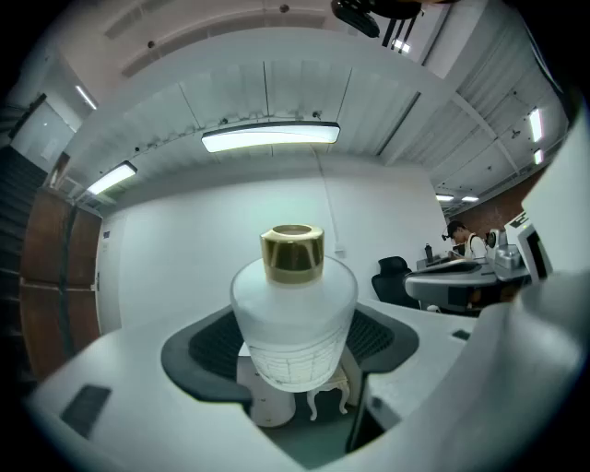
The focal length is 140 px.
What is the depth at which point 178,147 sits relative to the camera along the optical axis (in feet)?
4.262

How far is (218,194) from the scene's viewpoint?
1.619 meters

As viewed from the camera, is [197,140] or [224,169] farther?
[224,169]

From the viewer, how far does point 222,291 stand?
122.3 cm

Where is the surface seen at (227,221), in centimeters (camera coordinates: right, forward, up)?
(-78.3, 148.8, 14.4)

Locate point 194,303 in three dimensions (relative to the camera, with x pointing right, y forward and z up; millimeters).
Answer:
(-1040, 1159, -719)

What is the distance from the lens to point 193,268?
1.288 m

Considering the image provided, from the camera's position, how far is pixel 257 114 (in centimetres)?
117.6

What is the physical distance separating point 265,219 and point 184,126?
1468 millimetres

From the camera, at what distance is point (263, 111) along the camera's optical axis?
1.148 meters

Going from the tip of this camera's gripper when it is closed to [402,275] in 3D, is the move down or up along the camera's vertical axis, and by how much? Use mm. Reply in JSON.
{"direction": "down", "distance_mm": 328}

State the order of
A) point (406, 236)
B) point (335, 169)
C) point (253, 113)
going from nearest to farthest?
1. point (253, 113)
2. point (406, 236)
3. point (335, 169)

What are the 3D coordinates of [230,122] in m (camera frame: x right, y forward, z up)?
(-0.707, 1.186, 1.225)

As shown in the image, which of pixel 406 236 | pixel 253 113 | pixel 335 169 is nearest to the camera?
pixel 253 113

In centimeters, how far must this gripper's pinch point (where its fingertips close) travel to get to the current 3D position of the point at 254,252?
134.1

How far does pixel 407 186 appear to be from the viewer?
1717mm

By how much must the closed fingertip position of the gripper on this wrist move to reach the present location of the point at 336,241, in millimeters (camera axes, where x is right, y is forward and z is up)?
(416, 1287, -26)

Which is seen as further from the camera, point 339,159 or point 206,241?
point 339,159

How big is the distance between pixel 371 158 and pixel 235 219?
218.1 centimetres

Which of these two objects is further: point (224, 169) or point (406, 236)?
point (224, 169)

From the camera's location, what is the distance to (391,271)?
1.179 m

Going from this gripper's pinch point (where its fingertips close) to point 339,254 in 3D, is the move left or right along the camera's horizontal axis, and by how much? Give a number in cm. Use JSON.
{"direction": "right", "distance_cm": 43.3}

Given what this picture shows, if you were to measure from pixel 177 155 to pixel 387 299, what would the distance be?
2.983 m

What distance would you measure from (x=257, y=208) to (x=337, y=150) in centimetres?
142.6

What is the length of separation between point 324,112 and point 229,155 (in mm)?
1358

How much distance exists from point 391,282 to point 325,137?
1.480 m

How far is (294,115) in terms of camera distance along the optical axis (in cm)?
125.0
